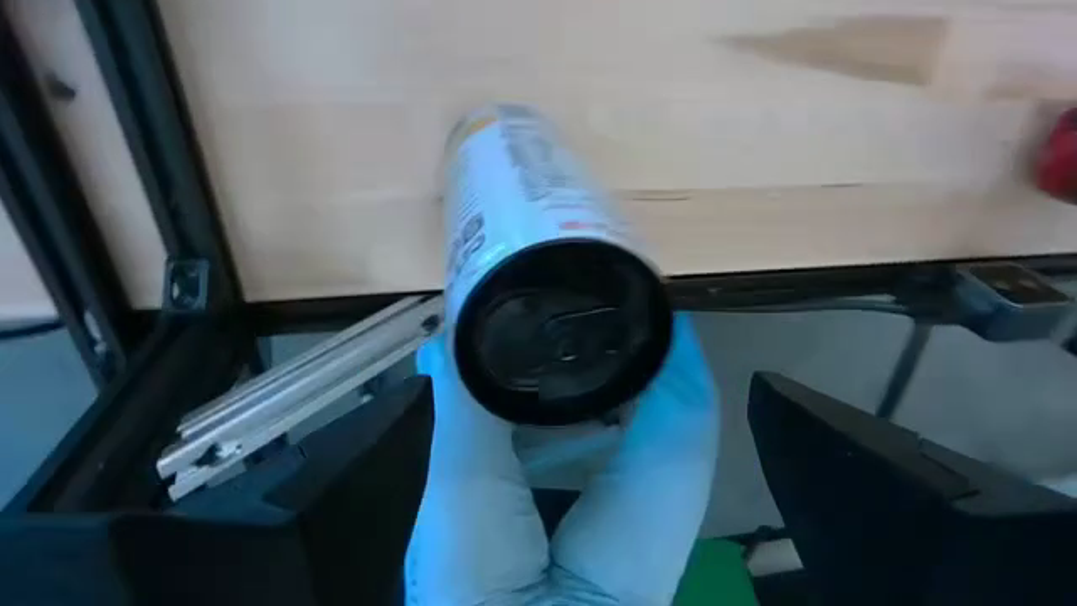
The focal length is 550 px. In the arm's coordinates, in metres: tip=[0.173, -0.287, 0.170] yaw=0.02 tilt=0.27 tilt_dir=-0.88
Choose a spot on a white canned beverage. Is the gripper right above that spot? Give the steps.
White canned beverage: pixel (559, 313)
Spot straight below the gripper: (559, 313)
Offset right in the image ≈ 0.000 m
Offset up in the image ≈ 0.000 m
Image right, in the arm's axes = (cos(yaw), sin(yaw)) = (cos(0.02), sin(0.02)) = (1.000, 0.020)
Image up, in the arm's axes = (-sin(yaw), cos(yaw)) = (-0.020, 1.000)
Move = offset right * image right + offset up * image up = 0.000 * (1.000, 0.020) + 0.000 * (-0.020, 1.000) = (0.000, 0.000) m
Target = tip + move = (0.173, -0.287) + (0.000, 0.000) = (0.173, -0.287) m
Distance to move = sqrt(0.000^2 + 0.000^2) = 0.000 m
Lined up (within 0.02 m)? 0.000 < 0.02, so yes
